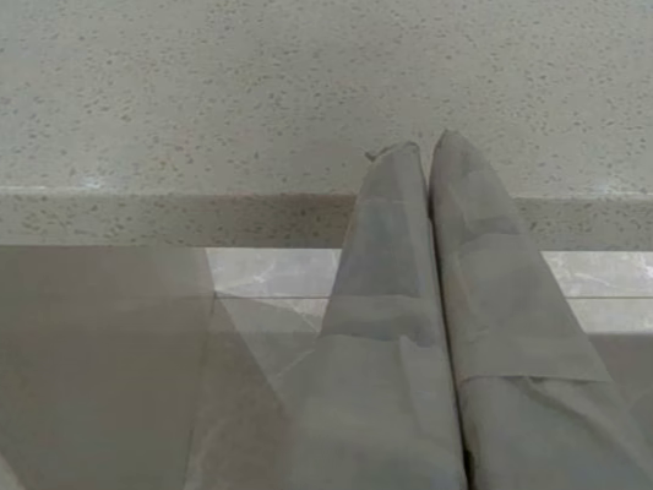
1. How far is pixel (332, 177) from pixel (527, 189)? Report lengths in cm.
roughly 9.3 centimeters
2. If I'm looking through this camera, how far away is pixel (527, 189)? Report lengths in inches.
roughly 14.8 inches
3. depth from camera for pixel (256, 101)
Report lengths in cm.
roughly 42.3 centimeters
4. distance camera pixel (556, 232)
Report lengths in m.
roughly 0.388 meters
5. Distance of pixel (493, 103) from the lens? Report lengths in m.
roughly 0.419 meters
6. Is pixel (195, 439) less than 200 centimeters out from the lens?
yes
